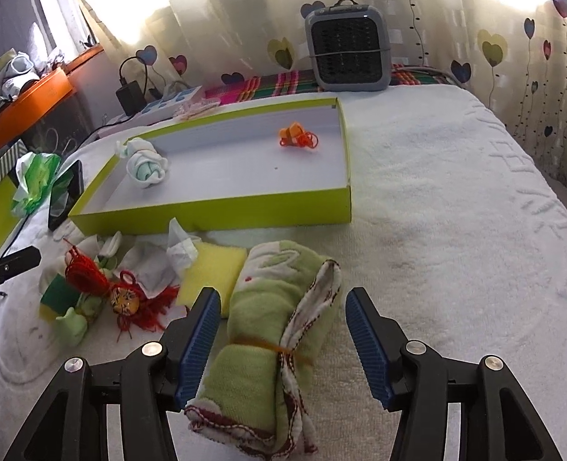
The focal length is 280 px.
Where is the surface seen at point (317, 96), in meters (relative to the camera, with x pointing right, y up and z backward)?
(0.050, 0.194, -0.372)

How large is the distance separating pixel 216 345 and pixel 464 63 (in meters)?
0.55

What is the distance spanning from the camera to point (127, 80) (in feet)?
1.54

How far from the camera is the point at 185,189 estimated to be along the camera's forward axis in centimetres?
26.2

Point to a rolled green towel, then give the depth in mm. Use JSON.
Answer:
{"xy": [269, 355], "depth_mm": 108}

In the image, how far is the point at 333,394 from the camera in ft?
0.41

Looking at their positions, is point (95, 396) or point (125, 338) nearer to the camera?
point (95, 396)

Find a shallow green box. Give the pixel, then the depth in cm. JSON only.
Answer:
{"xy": [215, 209], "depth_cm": 19.5}

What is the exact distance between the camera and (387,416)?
0.359 ft

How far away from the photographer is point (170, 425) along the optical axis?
4.88 inches

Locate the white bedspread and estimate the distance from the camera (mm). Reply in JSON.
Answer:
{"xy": [465, 259], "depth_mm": 155}

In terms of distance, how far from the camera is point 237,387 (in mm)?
97

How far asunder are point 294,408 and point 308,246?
0.374 ft

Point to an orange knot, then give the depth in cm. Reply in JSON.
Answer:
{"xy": [299, 135], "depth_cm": 25.6}

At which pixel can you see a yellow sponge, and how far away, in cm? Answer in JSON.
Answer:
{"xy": [212, 268], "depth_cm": 15.7}

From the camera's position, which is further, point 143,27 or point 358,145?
point 143,27

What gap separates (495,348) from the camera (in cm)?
11.3

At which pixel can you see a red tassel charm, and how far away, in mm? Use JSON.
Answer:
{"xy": [126, 296], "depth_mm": 177}

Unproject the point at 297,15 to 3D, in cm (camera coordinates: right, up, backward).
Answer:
(2.6, 38.0, -38.9)

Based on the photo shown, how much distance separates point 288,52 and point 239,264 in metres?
0.47

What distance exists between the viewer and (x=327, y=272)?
0.13 meters

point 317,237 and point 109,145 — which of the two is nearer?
point 317,237

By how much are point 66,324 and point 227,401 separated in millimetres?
146
